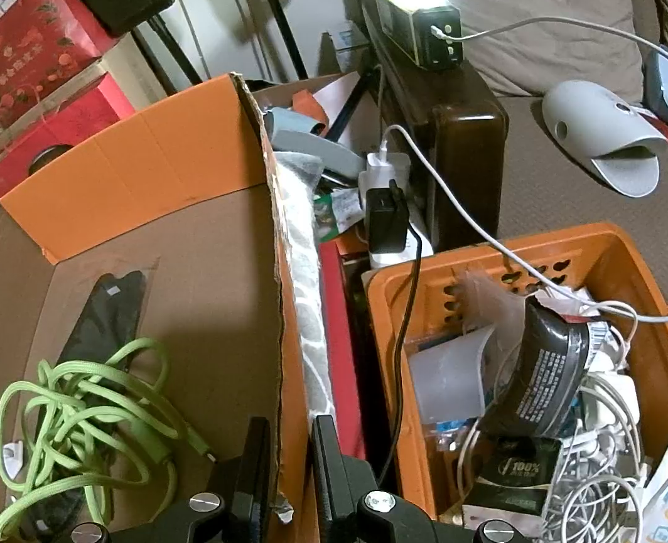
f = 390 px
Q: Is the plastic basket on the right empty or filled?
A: Filled with assorted items
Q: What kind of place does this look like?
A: It looks like a cluttered indoor space with boxes, a basket and cables close together.
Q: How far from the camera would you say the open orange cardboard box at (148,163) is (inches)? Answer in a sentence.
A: In this image, the depth of the open orange cardboard box at (148,163) is roughly 10.3 inches.
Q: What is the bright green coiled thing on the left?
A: It is a long green cord or cable, loosely bundled up.
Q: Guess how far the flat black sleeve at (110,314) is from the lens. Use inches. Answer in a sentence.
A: From the viewpoint of this photo, the flat black sleeve at (110,314) is 9.3 inches away.
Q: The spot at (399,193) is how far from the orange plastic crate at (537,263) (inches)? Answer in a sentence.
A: The vector from the orange plastic crate at (537,263) to the spot at (399,193) has a length of 6.9 inches.
